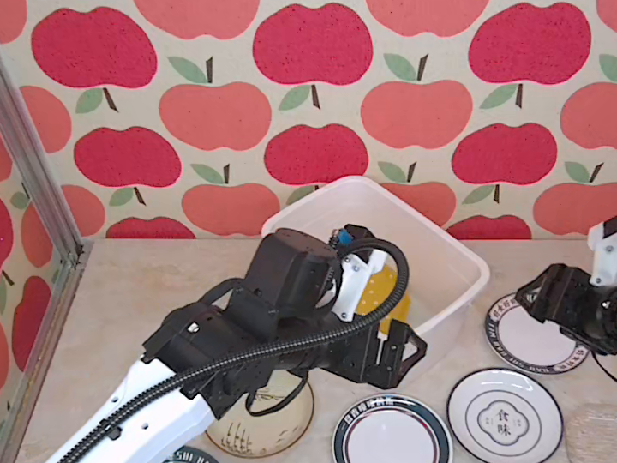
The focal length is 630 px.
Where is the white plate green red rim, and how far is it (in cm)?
(391, 448), 95.5 cm
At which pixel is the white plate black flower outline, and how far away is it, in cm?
(508, 418), 98.7 cm
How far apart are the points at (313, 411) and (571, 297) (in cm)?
45.1
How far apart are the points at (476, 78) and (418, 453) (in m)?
0.605
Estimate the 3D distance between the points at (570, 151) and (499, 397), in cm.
46.2
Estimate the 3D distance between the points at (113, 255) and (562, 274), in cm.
87.4
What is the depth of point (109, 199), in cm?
119.2
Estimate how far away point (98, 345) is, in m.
1.088
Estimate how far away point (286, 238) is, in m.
0.527
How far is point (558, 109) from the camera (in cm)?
105.4
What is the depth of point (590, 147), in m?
1.123
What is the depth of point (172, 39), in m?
0.959
